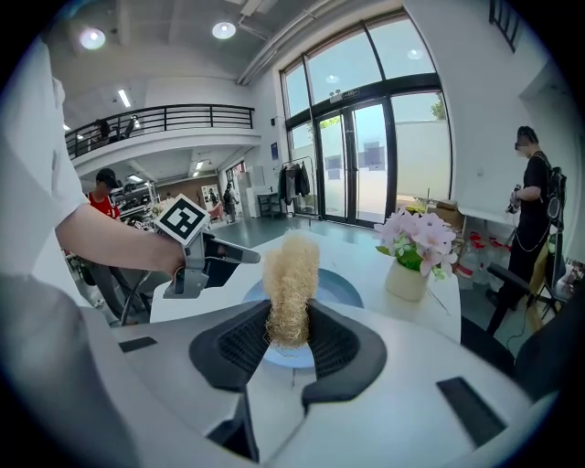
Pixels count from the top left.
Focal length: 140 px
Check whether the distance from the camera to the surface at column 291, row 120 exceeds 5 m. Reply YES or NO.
NO
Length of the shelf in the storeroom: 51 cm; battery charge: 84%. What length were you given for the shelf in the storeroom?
51 cm
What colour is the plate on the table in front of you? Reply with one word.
Blue
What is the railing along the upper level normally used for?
Stopping people from falling
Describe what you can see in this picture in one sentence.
A black two-jawed gripper holds a tan, fibrous object over a white table with a flower arrangement on it, in a bright, high-ceilinged room with people around.
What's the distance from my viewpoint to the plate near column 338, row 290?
0.30 m
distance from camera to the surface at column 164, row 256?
0.17 m
